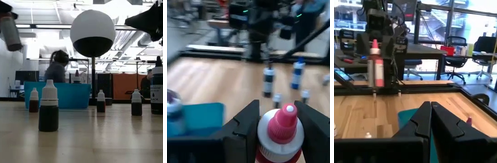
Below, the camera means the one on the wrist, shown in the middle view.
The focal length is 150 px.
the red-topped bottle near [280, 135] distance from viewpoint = 7 cm
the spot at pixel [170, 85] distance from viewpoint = 55 cm
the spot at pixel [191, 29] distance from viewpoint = 473 cm
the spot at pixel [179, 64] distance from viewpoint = 70 cm
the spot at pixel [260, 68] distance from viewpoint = 67 cm
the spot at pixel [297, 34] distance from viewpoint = 198 cm
